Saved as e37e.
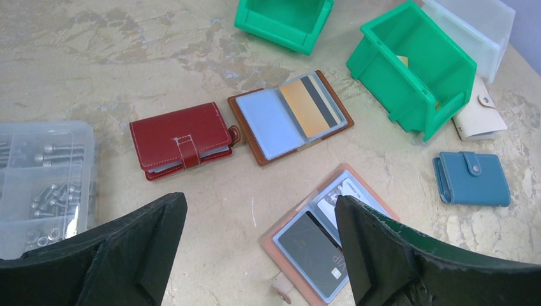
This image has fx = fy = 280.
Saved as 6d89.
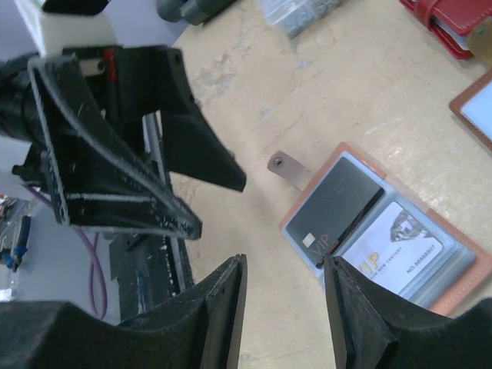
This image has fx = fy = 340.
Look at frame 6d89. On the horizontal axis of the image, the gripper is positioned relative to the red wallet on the left.
